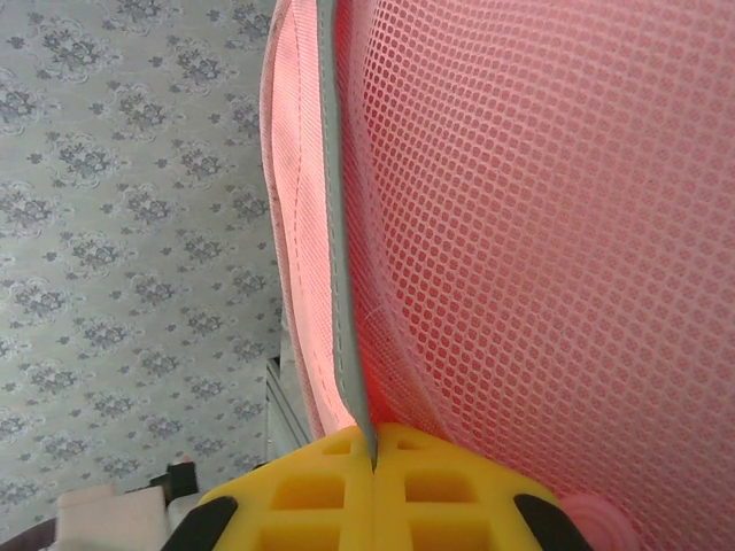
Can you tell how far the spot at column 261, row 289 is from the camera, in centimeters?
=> About 68.5 centimeters.
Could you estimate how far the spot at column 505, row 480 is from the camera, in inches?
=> 2.6 inches or so.
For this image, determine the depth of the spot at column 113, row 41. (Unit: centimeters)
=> About 49.3 centimeters.
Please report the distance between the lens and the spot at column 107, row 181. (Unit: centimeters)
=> I'd estimate 53.9 centimeters.
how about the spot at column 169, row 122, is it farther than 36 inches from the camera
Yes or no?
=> no
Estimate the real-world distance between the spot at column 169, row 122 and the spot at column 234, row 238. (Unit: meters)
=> My estimate is 0.171 meters.
